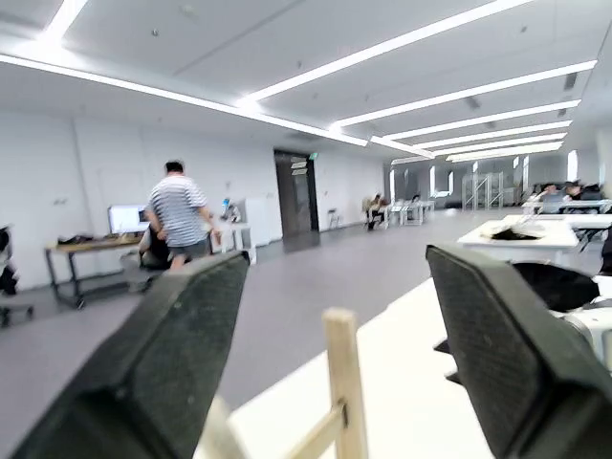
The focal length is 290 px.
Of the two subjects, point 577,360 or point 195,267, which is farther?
point 195,267

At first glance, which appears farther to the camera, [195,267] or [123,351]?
[195,267]

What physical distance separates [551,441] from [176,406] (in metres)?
0.07

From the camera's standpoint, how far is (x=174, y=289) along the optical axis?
0.06 m

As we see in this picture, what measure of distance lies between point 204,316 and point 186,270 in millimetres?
12

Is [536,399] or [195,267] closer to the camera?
[536,399]

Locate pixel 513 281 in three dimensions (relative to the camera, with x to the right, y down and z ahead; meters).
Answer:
(0.045, 0.008, 0.066)

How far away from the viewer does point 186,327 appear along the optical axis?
63 millimetres

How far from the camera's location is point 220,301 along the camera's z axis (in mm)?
79

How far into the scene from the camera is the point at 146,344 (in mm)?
53

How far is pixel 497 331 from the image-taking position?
0.203ft

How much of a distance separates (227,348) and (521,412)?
0.07 meters

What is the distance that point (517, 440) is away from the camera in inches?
2.20

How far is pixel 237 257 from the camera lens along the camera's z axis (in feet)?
0.30

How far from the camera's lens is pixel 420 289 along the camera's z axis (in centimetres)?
92.0

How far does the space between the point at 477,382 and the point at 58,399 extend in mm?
83

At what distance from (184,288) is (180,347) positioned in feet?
0.04

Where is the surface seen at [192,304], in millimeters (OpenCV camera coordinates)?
(-28, 14, 66)

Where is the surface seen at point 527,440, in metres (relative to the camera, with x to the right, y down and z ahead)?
(0.040, 0.037, 0.054)

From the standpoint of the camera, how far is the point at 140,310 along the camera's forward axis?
0.06 m
